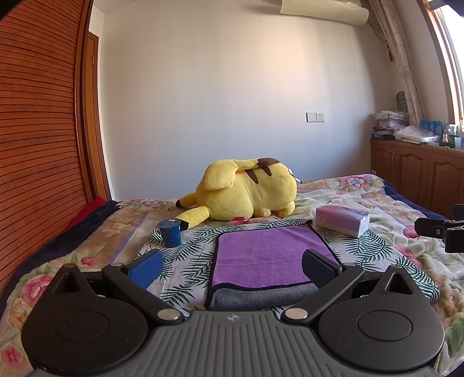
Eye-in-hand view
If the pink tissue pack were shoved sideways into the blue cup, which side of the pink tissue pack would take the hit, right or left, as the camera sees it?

Left

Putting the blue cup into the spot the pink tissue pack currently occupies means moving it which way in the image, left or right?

Right

